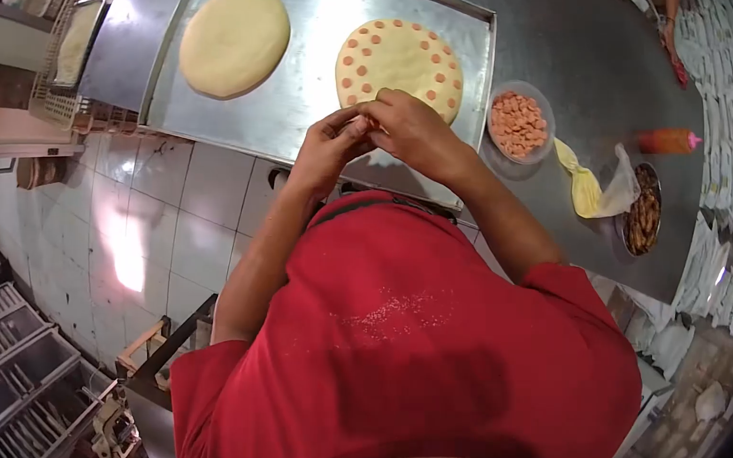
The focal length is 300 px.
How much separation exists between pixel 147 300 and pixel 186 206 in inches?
31.08

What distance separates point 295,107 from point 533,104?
49.1cm

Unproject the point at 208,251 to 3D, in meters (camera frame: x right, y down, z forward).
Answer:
(-0.847, 0.135, 1.426)

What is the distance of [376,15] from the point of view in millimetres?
480

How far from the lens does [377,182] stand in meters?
0.533

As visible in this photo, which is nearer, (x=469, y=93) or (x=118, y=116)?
(x=469, y=93)

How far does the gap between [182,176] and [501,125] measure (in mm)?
1499

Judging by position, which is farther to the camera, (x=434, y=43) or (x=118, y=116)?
(x=118, y=116)

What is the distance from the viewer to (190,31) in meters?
0.410

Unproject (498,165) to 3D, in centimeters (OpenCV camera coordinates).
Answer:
(27.4, -12.4, 55.5)

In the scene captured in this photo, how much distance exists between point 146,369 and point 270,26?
1.185 m

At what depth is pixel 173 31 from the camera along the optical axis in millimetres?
443

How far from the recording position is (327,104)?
0.514 metres

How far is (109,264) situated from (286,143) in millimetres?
1826

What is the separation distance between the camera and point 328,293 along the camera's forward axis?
0.888 feet

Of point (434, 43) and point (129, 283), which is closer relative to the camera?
point (434, 43)

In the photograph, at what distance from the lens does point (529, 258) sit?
1.171 ft

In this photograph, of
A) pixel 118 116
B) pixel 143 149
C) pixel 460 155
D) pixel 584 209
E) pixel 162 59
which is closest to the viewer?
pixel 460 155

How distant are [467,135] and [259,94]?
1.368ft

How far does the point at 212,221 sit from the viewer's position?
4.576 ft

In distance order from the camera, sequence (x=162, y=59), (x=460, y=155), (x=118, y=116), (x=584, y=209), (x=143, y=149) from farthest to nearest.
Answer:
(x=143, y=149), (x=118, y=116), (x=584, y=209), (x=162, y=59), (x=460, y=155)

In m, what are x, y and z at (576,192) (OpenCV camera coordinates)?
(0.500, -0.071, 0.562)

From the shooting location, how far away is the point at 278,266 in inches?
14.72
